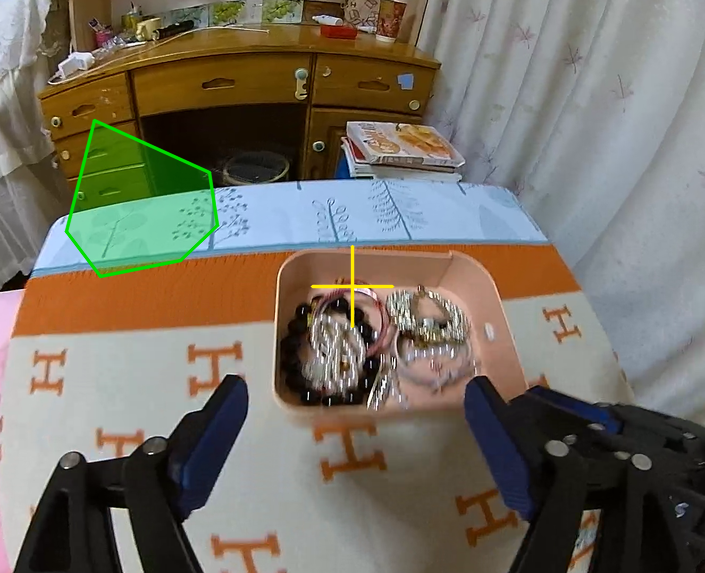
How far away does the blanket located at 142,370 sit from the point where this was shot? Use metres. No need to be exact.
Roughly 0.21 m.

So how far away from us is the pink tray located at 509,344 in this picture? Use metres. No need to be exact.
Roughly 0.23 m.

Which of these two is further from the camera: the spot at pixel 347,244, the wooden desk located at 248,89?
The wooden desk located at 248,89.

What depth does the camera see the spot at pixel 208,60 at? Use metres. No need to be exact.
Roughly 0.62 m.

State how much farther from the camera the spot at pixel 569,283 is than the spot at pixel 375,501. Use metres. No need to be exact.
Roughly 0.16 m.

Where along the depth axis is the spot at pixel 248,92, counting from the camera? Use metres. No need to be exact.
Roughly 0.72 m.

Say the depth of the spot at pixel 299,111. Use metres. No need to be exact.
Roughly 0.87 m.

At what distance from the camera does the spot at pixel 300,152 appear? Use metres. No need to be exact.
Roughly 0.98 m.

